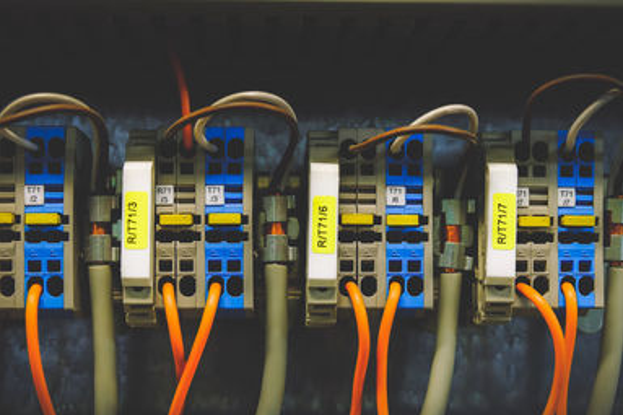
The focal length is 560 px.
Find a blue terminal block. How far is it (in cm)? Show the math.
Position in the image: (46, 202)
Edge pixels: (44, 127), (46, 308)
Size in the image = sqrt((46 - 44)^2 + (308 - 127)^2) = 181 px
Actual size: about 6.3 cm
Depth = focal length * actual size / size in the image = 560 * 6.3 / 181 = 19.5 cm
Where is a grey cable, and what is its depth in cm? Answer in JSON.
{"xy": [441, 362], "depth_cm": 19.4}
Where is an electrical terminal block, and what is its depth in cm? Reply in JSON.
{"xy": [10, 220], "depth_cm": 19.0}
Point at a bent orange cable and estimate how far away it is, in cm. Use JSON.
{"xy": [38, 366], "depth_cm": 18.1}
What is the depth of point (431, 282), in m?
0.198
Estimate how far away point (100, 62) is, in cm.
23.5
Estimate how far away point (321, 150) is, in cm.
19.4
